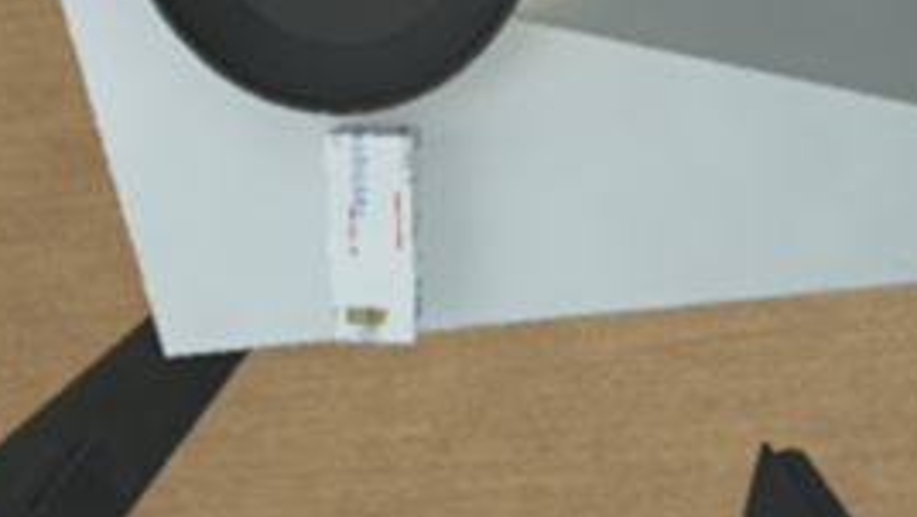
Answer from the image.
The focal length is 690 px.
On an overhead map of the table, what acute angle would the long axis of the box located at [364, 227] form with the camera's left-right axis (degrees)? 90°
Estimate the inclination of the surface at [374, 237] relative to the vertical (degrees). 90°
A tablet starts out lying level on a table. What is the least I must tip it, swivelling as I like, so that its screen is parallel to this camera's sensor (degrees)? 20°
